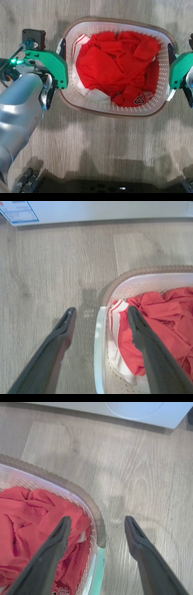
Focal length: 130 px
Input: So how far away from us is the white appliance at pixel <109, 208> in this picture?
Output: 294 mm
Input: So how far away from us is the label at pixel <17, 210> in this picture?
Output: 283 mm
Input: So how far away from us is the laundry basket at pixel <192, 269> in this picture?
Output: 197 mm
Input: So how far away from us is the red garment at pixel <176, 329> in this picture?
Output: 253 mm
Input: So how far away from us is point <189, 225> in this picture?
Output: 363 mm
Input: So how far away from us is point <63, 386> in this picture?
Output: 310 mm
